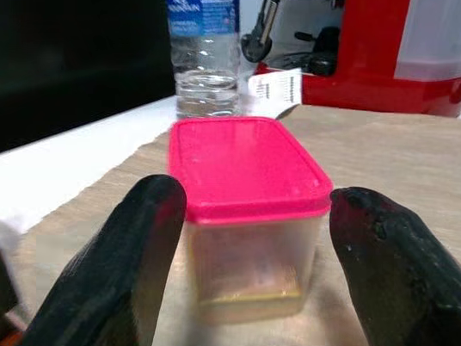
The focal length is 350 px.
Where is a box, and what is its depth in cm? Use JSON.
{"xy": [250, 193], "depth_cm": 11.9}
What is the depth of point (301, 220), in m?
0.12
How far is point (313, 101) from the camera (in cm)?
41.7
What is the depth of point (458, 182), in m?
0.25
